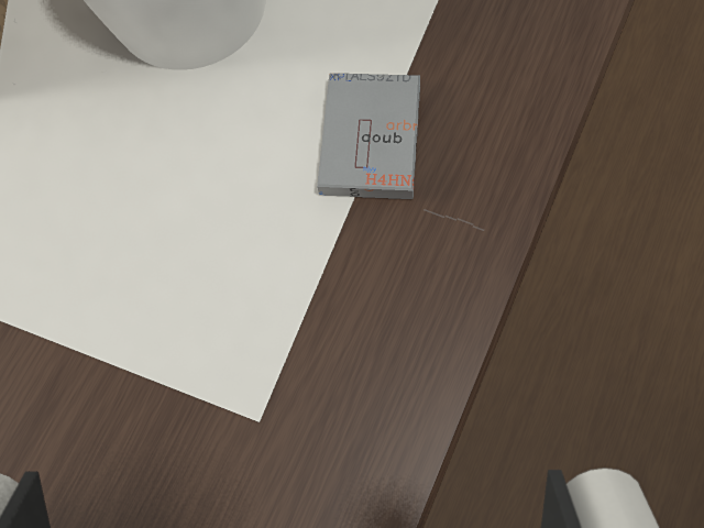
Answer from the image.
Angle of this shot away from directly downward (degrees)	21
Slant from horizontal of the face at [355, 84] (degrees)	0
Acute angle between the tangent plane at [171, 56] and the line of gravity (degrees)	9
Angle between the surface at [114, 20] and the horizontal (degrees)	83
